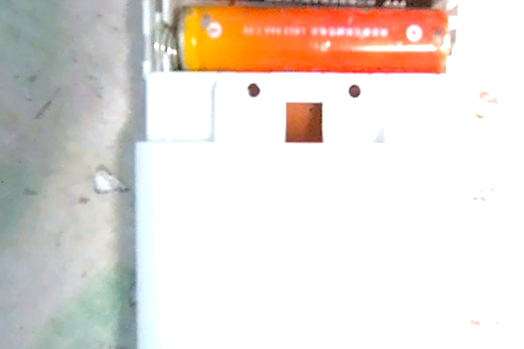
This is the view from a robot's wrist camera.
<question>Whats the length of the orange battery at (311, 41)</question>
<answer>4.3cm</answer>
